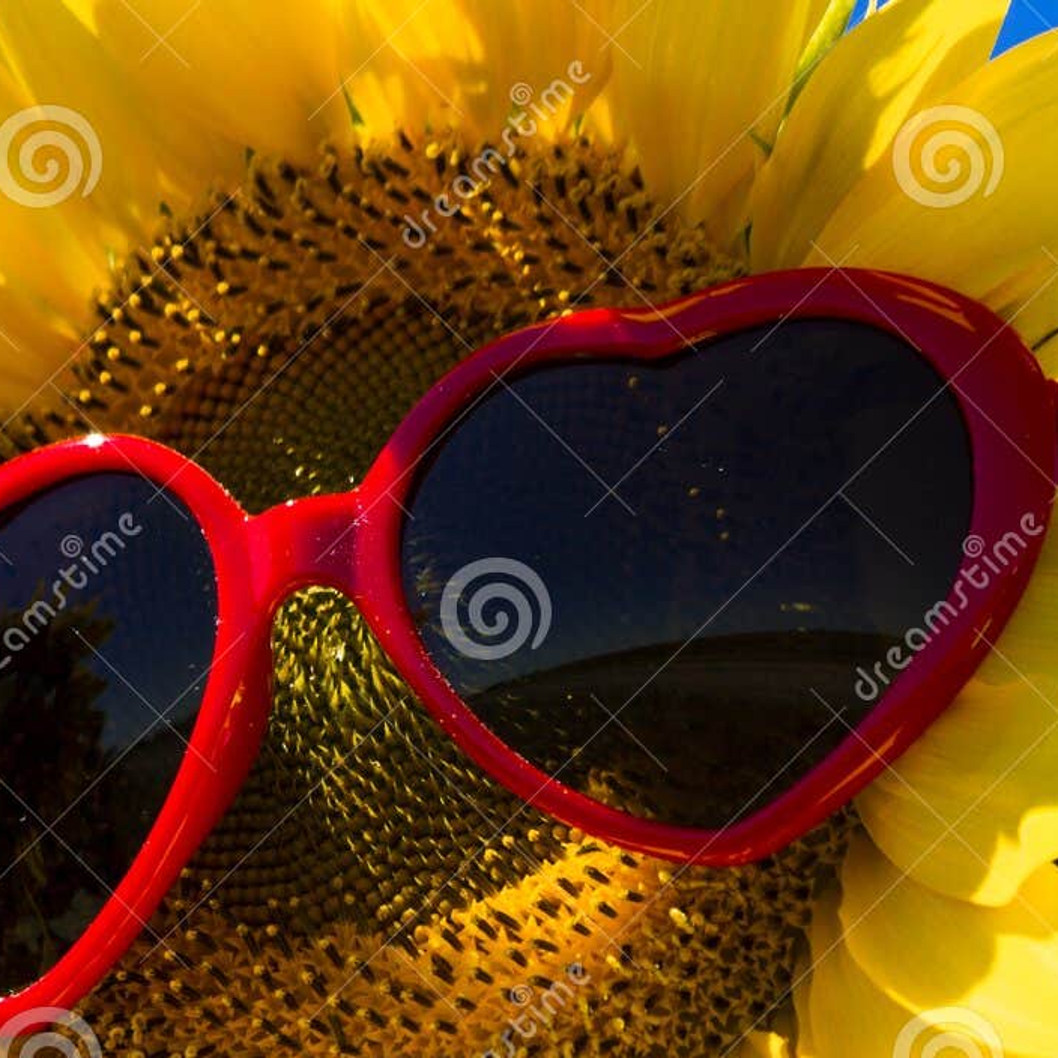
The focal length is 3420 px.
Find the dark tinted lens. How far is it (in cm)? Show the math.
Position in the image: (689, 556)
Opposite edges: (444, 668), (964, 436)
Span in the image = √((964 - 444)² + (668 - 436)²) = 569 px
Actual span ≈ 5.9 cm
Distance = focal length · actual span / span in the image = 3420 · 5.9 / 569 = 35.5 cm
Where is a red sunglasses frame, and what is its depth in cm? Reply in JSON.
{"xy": [374, 588], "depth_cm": 37.6}
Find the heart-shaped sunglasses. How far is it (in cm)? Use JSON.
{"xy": [499, 577], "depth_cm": 36.8}
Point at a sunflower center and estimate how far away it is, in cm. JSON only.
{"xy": [352, 797], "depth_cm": 41.5}
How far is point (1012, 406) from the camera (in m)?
0.34
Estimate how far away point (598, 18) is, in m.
0.38
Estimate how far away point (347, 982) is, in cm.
40.6
